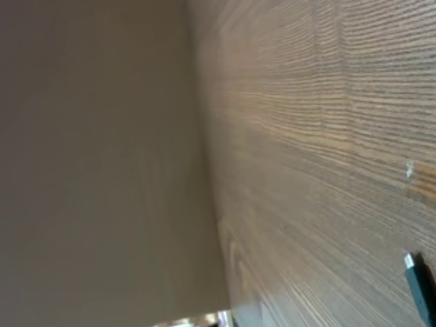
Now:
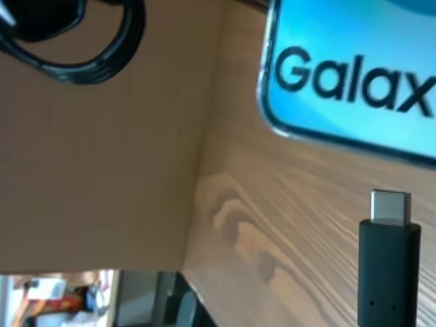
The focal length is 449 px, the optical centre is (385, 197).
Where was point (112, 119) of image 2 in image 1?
[122, 194]
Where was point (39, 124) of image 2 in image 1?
[65, 216]
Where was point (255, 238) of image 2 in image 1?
[248, 276]
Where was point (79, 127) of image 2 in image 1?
[97, 209]
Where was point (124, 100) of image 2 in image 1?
[127, 174]
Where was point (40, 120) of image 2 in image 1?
[64, 212]
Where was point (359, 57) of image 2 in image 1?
out of view
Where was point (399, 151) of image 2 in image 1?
moved
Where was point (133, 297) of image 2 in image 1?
hidden
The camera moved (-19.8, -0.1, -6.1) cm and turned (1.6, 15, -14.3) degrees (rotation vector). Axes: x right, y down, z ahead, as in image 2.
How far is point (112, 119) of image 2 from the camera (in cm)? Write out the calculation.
Same point in image 1: (122, 194)
Lens distortion: small
Without the rotation = (122, 194) rotated by (-1.6, -15, 14.3) degrees = (-57, 111)
Parallax in x = -57 - 112 = -169 px
Pixels from centre = -57 - 385 = -442 px
Depth = (focal length * move right - pixels from centre * move ahead) / parallax = (449 * (-19.8) - (-442) * (-6.1)) / (-169) = (-8890.2 - 2696.2) / (-169) = -11586.4 / (-169) = 68.6 cm
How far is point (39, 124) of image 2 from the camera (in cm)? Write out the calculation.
Same point in image 1: (65, 216)
Lens distortion: too large to triangulate
Depth ≈ 63.4 cm
